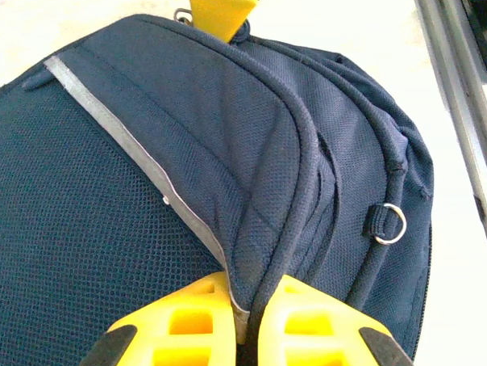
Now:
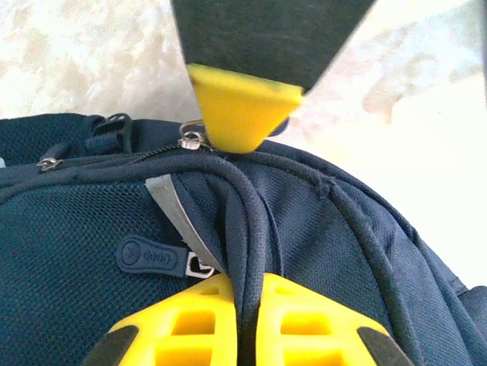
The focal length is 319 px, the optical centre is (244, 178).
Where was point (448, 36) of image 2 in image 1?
[399, 40]
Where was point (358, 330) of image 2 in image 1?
on the gripper
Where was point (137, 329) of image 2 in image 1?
on the gripper
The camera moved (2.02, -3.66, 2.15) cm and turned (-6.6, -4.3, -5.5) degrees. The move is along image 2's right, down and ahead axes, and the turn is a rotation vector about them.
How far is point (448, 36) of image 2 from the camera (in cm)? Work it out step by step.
Same point in image 1: (399, 40)
Lens distortion: small
Corrected for the turn = (399, 40) rotated by (6.6, 4.3, 5.5) degrees = (456, 5)
Shift in y = 5 − 36 = -31 px
Pixels from centre = 5 − 178 = -173 px
Depth = (focal length × move down − pixels from centre × move ahead) ÷ shift = (319 × (-3.66) − (-173) × 2.15) ÷ (-31) = (-1167.54 − (-371.95)) ÷ (-31) = -795.59 ÷ (-31) = 25.7 cm
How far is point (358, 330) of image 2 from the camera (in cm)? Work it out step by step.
Same point in image 1: it moves with the camera, so can't triangulate
Estimated depth ≈ 6.3 cm
